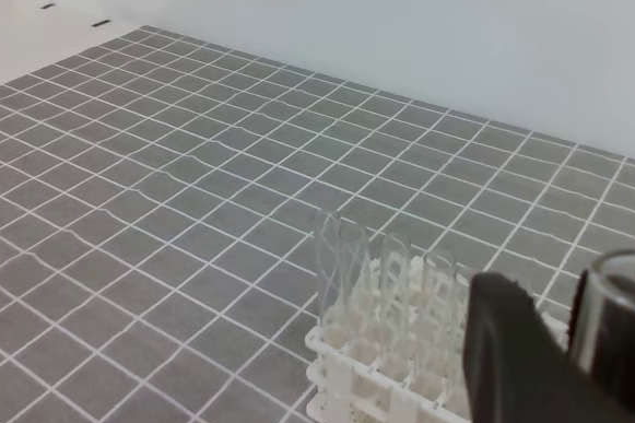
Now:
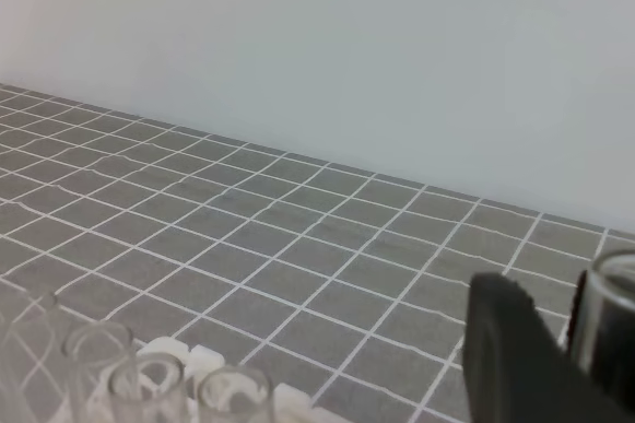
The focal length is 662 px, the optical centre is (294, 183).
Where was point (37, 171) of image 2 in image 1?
[220, 113]
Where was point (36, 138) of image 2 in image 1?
[207, 83]
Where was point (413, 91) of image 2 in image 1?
[527, 56]
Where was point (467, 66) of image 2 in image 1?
[575, 39]
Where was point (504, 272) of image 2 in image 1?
[596, 205]
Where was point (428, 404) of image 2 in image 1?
[547, 296]
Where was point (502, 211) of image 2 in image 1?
[594, 155]
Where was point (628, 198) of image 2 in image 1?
out of view
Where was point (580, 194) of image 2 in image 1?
out of view
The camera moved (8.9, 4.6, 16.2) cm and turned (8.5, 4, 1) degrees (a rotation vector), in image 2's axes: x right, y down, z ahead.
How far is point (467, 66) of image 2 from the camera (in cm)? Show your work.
In image 1: (575, 39)
Lens distortion: small
Corrected for the turn = (575, 39) rotated by (-8.5, -4, -1) degrees = (515, 138)
Parallax in y = 138 - 66 = 72 px
Pixels from centre = 138 - 183 = -45 px
Depth = (focal length × move down - pixels from centre × move ahead) / parallax = (662 × 4.6 - (-45) × 16.2) / 72 = (3045.2 - (-729)) / 72 = 3774.2 / 72 = 52.4 cm
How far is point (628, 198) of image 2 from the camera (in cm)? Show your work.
In image 1: out of view, so can't triangulate
Depth ≈ 49.2 cm
